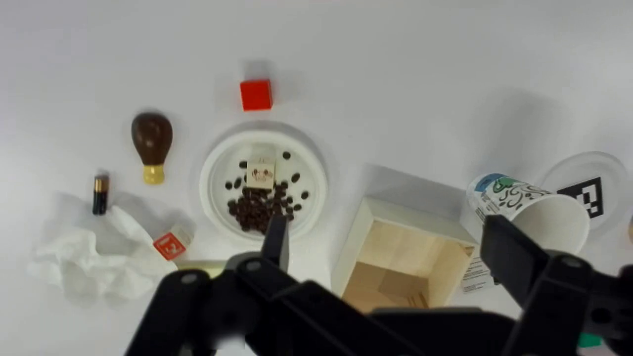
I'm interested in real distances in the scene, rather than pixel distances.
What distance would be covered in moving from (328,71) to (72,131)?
0.309 metres

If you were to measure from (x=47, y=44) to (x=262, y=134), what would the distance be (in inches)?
9.97

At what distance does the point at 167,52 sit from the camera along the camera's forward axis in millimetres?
401

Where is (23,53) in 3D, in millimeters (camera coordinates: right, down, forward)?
(-326, -140, 401)

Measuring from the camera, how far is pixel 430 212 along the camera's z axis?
469mm

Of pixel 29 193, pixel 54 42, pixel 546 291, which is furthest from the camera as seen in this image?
pixel 29 193

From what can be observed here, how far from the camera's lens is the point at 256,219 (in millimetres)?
455

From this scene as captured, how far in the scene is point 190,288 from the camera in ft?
0.339

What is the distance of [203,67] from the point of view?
1.334 ft

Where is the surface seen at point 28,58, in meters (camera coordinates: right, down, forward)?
(-0.322, -0.135, 0.402)

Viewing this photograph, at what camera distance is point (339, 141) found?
437 millimetres

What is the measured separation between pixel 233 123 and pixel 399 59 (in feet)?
0.670

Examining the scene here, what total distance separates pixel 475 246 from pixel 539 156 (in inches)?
5.56

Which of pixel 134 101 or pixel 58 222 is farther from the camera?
pixel 58 222

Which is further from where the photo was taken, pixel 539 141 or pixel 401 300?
pixel 401 300

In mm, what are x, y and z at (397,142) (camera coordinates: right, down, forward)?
(95, -46, 439)

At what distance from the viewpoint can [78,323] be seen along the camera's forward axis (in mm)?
523

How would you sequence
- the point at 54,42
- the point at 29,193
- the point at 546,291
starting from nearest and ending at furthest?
the point at 546,291 < the point at 54,42 < the point at 29,193

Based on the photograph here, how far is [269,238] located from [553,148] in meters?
0.435

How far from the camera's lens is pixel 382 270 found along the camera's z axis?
0.494m

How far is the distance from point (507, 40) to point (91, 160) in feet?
1.653

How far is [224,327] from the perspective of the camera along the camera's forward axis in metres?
0.112

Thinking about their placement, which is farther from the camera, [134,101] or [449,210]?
[449,210]
